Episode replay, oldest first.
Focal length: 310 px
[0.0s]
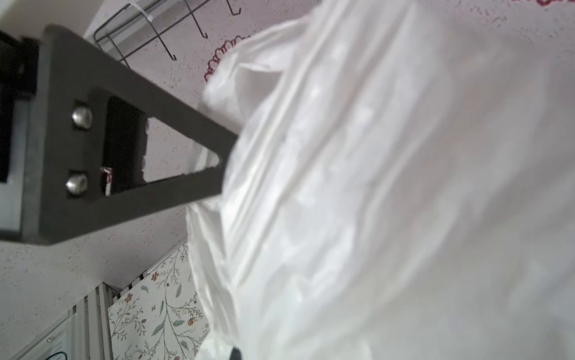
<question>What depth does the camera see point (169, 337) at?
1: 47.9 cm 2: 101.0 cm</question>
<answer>1</answer>
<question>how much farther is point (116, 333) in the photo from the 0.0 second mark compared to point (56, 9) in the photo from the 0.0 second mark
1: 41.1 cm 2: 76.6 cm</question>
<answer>1</answer>
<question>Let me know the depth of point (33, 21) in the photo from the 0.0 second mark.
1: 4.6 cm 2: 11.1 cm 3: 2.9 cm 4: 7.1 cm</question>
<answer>2</answer>
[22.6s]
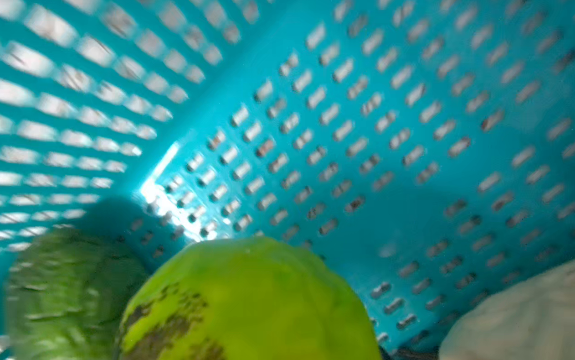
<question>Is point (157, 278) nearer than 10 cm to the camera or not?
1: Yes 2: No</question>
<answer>1</answer>
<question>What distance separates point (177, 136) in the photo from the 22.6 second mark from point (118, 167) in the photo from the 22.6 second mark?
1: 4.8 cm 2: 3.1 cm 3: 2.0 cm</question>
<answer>2</answer>
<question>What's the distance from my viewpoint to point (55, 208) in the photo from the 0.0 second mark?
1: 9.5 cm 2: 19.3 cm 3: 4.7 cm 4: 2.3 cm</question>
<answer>1</answer>
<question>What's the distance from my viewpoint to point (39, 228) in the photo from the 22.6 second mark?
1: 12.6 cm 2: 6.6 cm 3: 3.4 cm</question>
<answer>1</answer>
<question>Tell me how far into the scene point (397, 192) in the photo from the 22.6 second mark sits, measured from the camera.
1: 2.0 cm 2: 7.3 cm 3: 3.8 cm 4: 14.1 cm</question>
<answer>4</answer>
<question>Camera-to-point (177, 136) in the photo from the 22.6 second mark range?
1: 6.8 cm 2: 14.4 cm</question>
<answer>2</answer>
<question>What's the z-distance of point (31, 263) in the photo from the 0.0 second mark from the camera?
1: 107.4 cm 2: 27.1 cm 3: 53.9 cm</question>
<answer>3</answer>
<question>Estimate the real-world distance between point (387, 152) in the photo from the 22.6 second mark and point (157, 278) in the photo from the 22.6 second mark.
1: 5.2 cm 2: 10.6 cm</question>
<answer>2</answer>
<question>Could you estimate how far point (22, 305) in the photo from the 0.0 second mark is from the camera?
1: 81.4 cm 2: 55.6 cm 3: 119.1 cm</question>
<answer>2</answer>
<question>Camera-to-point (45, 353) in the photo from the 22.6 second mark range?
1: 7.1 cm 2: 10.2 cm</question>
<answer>2</answer>
